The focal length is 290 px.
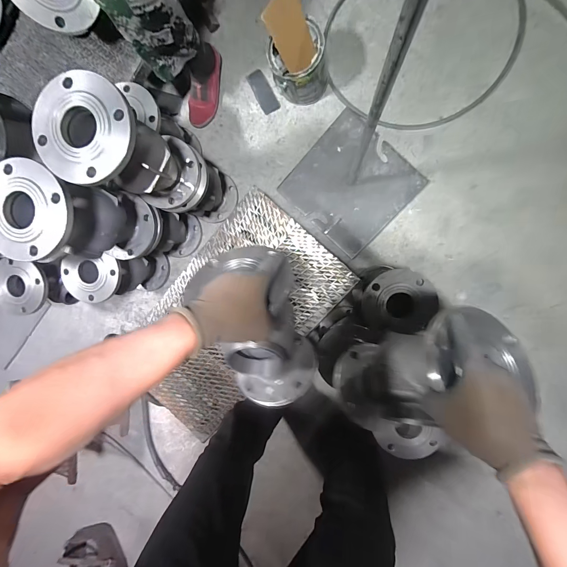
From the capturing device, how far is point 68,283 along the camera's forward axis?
827mm

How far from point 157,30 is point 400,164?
0.734 metres

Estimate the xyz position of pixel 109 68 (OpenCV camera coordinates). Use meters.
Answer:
(-0.511, -0.632, 0.846)

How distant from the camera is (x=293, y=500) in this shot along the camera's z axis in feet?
3.350

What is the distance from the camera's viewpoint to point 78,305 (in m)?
1.127

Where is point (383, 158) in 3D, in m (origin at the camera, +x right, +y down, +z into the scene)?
(0.322, -0.402, 0.925)

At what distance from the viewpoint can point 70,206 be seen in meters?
0.504

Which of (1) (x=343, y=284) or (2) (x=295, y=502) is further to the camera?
(2) (x=295, y=502)

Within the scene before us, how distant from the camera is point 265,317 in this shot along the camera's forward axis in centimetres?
37.8

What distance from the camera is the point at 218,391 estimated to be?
893mm

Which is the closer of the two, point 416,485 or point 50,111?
point 50,111

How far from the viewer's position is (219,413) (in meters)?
0.891

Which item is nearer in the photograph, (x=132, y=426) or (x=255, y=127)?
(x=255, y=127)

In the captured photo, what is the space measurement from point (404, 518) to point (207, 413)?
887 millimetres

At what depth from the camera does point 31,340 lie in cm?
123.6

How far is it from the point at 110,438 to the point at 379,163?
1.436 metres

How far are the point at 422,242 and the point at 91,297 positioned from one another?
102.5 cm

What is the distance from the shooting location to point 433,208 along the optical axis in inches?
36.61

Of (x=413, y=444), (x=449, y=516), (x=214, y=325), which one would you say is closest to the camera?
(x=214, y=325)

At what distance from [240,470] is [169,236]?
0.650 metres

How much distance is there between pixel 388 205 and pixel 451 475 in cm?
98.6

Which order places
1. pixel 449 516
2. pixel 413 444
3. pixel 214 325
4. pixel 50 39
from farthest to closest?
pixel 449 516 → pixel 50 39 → pixel 413 444 → pixel 214 325

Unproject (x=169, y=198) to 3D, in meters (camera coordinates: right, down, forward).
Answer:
(-0.294, -0.217, 0.740)
